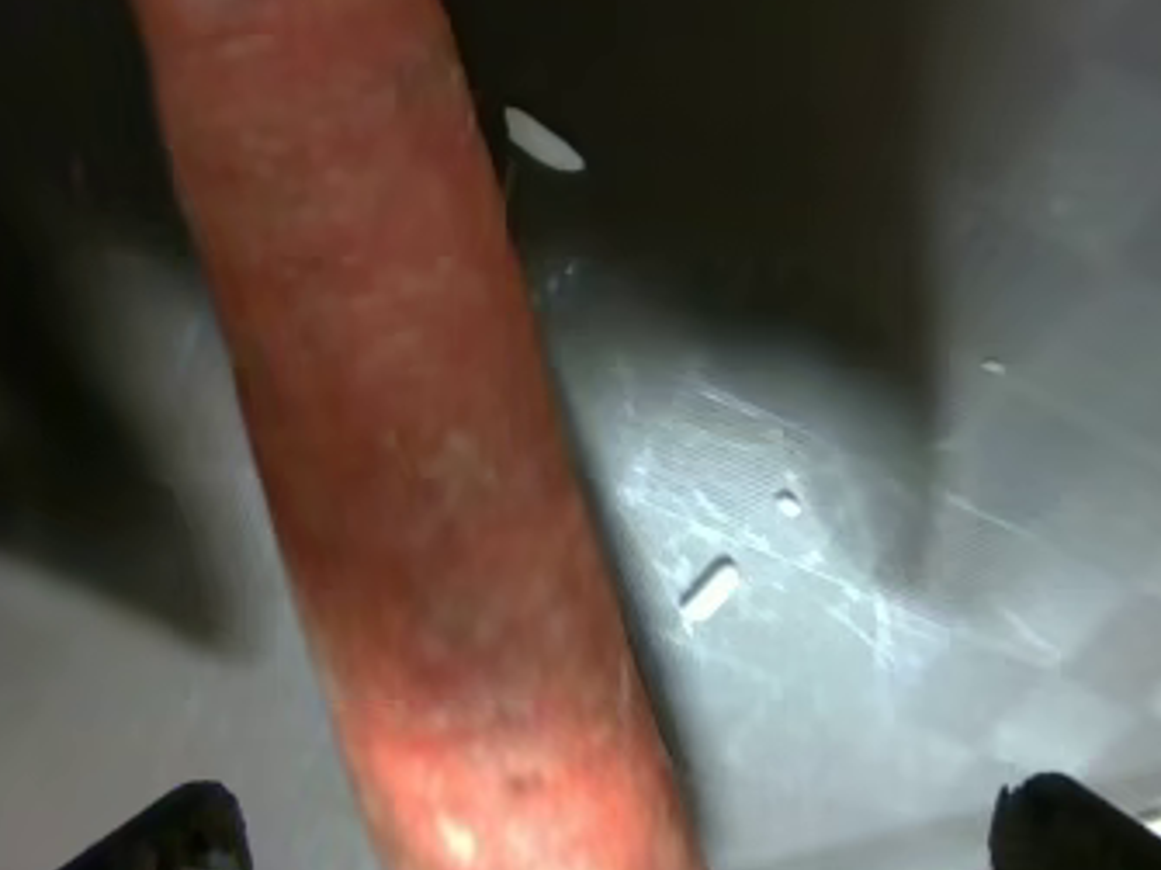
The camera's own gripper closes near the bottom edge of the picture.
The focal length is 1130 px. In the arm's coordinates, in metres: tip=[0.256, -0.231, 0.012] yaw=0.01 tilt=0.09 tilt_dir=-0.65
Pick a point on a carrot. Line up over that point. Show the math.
Carrot: at (313, 95)
Where the gripper would land: (613, 836)
Offset right in the image ≈ -0.018 m
Offset up in the image ≈ 0.061 m
Image right, in the arm's axes = (cos(yaw), sin(yaw)) = (cos(0.01), sin(0.01)) = (1.000, 0.010)
Image up, in the arm's axes = (-sin(yaw), cos(yaw)) = (-0.010, 1.000)
Move = offset right · image right + offset up · image up = -0.018 · (1.000, 0.010) + 0.061 · (-0.010, 1.000) = (-0.019, 0.061) m
Target = tip + move = (0.256, -0.231) + (-0.019, 0.061) = (0.237, -0.170) m
Distance to move = √((-0.019)² + 0.061²) = 0.064 m
Lined up before moving (within 0.02 m)? 0.064 ≥ 0.02, so no
